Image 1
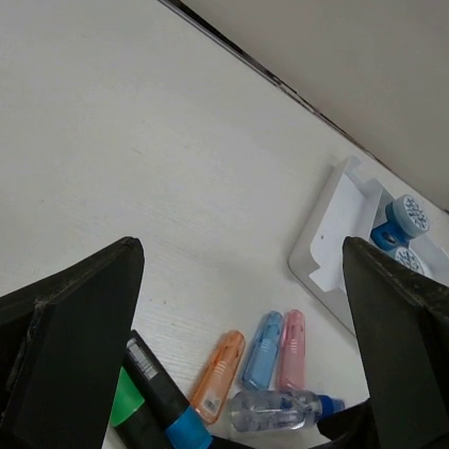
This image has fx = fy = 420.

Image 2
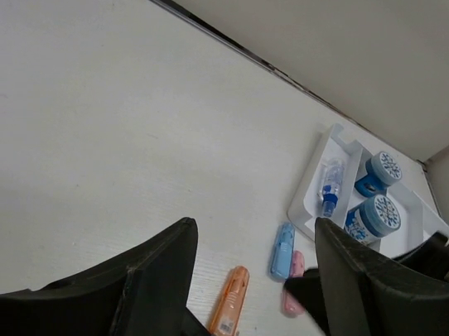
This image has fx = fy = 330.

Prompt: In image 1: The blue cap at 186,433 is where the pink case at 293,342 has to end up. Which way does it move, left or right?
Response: left

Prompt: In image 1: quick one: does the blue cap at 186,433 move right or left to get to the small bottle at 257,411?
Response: right

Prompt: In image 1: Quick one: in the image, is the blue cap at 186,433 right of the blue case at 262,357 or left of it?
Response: left

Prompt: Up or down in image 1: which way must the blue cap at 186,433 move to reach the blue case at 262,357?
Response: up

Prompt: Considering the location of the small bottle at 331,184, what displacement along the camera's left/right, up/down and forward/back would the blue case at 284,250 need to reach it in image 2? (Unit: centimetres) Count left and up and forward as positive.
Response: [-8.3, 8.7, 11.3]

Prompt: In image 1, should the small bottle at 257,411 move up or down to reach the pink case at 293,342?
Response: up

